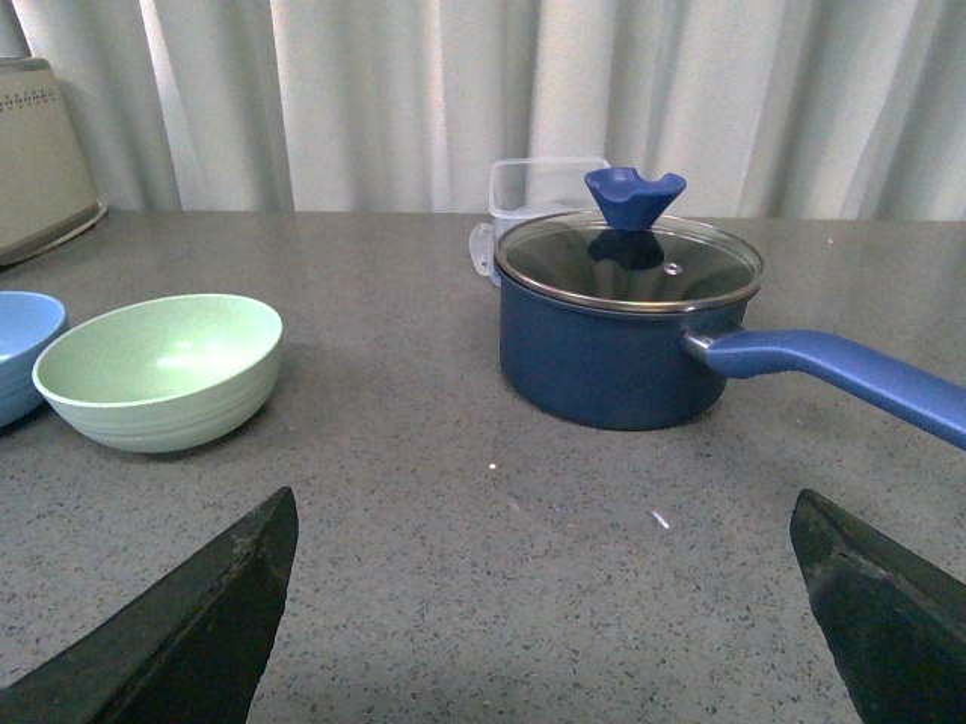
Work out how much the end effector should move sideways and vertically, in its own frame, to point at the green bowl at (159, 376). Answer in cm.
left: 22.9, down: 13.8
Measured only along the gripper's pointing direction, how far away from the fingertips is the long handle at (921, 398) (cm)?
12.5
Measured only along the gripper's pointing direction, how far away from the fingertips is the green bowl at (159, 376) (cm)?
27.2
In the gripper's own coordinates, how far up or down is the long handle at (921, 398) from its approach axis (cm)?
down: 6.0
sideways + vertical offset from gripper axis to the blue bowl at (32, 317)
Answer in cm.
left: 31.7, down: 10.3
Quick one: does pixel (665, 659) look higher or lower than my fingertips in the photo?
lower
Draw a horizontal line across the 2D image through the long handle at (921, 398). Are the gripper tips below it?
yes
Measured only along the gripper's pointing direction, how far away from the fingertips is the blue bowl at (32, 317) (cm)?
29.2
